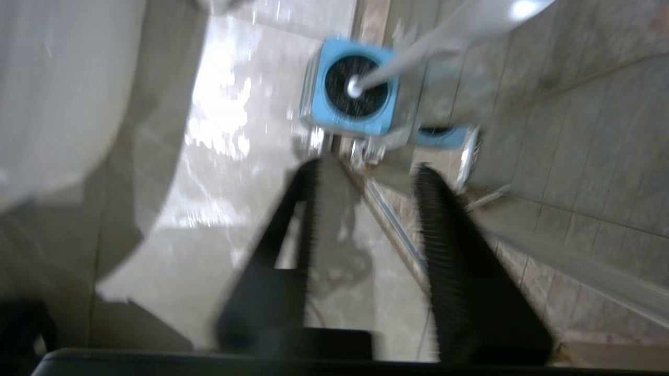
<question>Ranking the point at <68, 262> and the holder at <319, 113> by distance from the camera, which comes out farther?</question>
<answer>the point at <68, 262></answer>
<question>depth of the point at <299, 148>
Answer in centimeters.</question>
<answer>about 56.3 centimeters</answer>
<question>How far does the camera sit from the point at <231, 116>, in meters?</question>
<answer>about 0.530 meters</answer>
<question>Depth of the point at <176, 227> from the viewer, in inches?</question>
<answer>about 21.3 inches</answer>
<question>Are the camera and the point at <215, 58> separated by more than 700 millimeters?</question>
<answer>no</answer>
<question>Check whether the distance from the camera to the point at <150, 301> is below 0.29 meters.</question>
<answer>no</answer>
